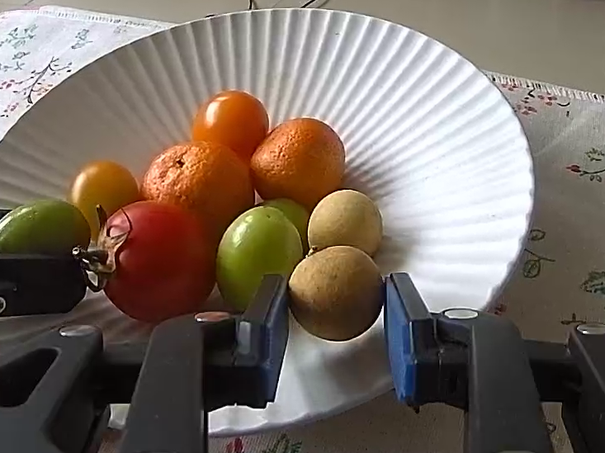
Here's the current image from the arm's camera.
(1) Before I do anything, I need to know how wide the orange fruit at pixel <300, 157> is. Reply in plain English.
Solution: Close to 1.3 inches.
(2) Ranking the red tomato at pixel <163, 276> and the orange tomato at pixel <231, 120> by distance from the camera, which comes out farther? Reply in plain English.
Solution: It's the orange tomato.
